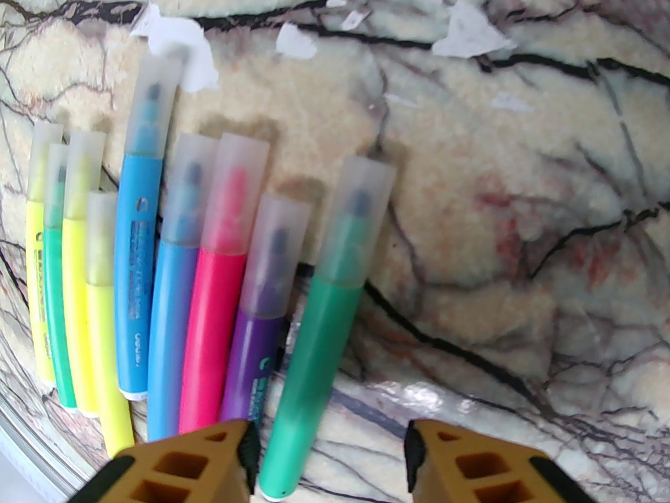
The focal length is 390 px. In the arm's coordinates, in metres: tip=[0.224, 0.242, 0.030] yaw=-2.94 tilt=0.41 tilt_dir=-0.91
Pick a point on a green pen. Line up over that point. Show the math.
Green pen: at (312, 331)
Going straight down, the gripper lands at: (359, 355)
Gap right in the image ≈ -0.012 m
Gap up in the image ≈ 0.013 m
Image right, in the arm's axes = (cos(yaw), sin(yaw)) = (cos(-2.94), sin(-2.94)) = (-0.980, -0.200)
Image up, in the arm's axes = (-sin(yaw), cos(yaw)) = (0.200, -0.980)
Move = gap right * image right + gap up * image up = -0.012 * (-0.980, -0.200) + 0.013 * (0.200, -0.980) = (0.014, -0.010) m
Goal = tip + move = (0.224, 0.242) + (0.014, -0.010) = (0.238, 0.232) m
Length of the move = sqrt(0.014^2 + (-0.010)^2) = 0.017 m
Lined up already (within 0.02 m)? 0.017 < 0.02, so yes
